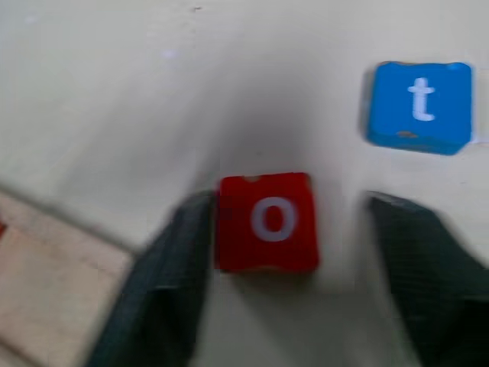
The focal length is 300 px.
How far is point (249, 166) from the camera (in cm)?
11.1
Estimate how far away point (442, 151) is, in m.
0.10
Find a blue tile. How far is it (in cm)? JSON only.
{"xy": [422, 101], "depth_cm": 10.4}
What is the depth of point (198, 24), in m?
0.15
